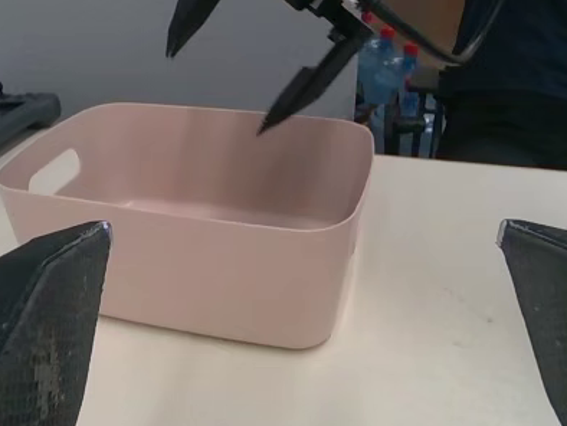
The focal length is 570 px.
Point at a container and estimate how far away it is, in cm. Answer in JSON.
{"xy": [216, 184], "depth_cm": 47.5}
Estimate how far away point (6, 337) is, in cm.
6.2
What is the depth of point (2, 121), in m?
0.623
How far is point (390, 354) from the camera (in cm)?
34.4
